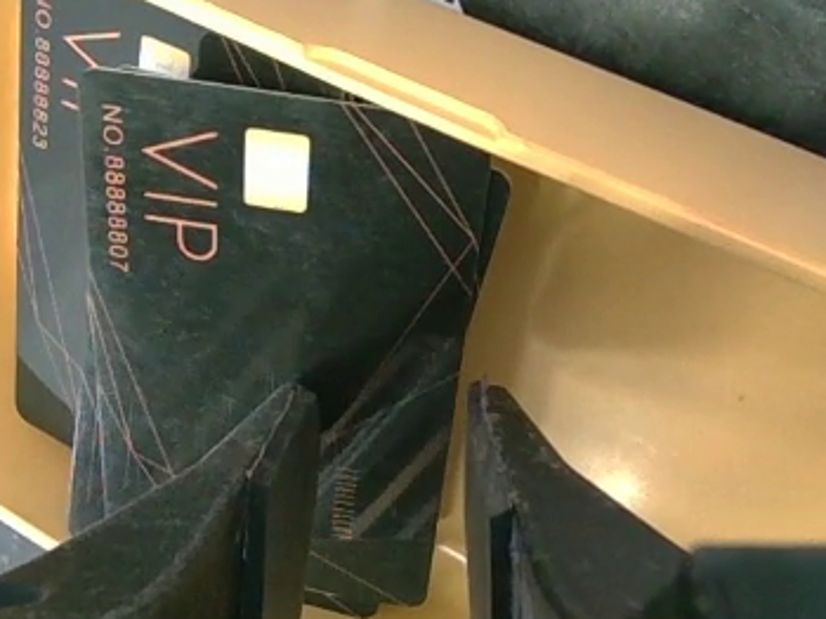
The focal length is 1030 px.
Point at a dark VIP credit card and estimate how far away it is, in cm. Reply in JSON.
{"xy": [286, 211], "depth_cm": 14.0}
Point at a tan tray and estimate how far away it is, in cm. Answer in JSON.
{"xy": [779, 348], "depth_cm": 14.2}
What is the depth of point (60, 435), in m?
0.183
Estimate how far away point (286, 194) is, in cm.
13.8
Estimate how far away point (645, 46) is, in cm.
14.0
